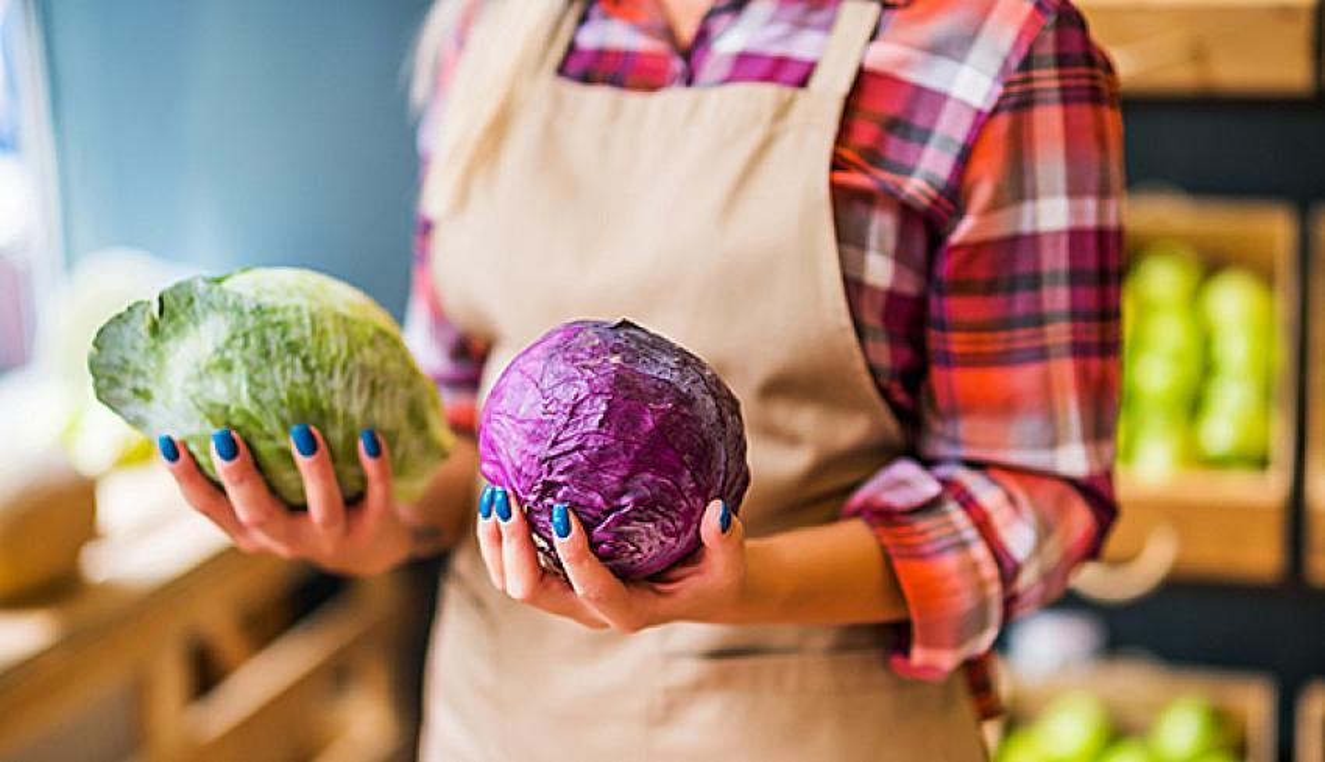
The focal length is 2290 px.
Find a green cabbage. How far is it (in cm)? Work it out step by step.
Pixel: (273, 374)
Endpoints: (98, 334), (441, 415)
Apparent size = sqrt((441 - 98)^2 + (415 - 334)^2) = 352 px
Actual size: about 21.9 cm
Distance from the camera = focal length * actual size / apparent size = 2290 * 21.9 / 352 = 142.5 cm
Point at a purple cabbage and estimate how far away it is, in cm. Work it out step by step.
Pixel: (616, 443)
Endpoints: (498, 381), (738, 508)
Apparent size = sqrt((738 - 498)^2 + (508 - 381)^2) = 272 px
Actual size: about 15.6 cm
Distance from the camera = focal length * actual size / apparent size = 2290 * 15.6 / 272 = 131.3 cm
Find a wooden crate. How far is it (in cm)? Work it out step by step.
Pixel: (1211, 496)
Endpoints: (1211, 577), (1233, 203)
Apparent size = sqrt((1233 - 1211)^2 + (577 - 203)^2) = 375 px
Actual size: about 37.0 cm
Distance from the camera = focal length * actual size / apparent size = 2290 * 37.0 / 375 = 225.9 cm
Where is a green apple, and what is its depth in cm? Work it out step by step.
Pixel: (1160, 382)
Endpoints: (1123, 374), (1199, 388)
Apparent size = sqrt((1199 - 1123)^2 + (388 - 374)^2) = 77 px
Actual size: about 8.0 cm
Distance from the camera = focal length * actual size / apparent size = 2290 * 8.0 / 77 = 237.9 cm
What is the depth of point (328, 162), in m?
2.657
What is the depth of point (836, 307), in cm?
145.7
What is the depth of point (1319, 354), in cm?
226.4
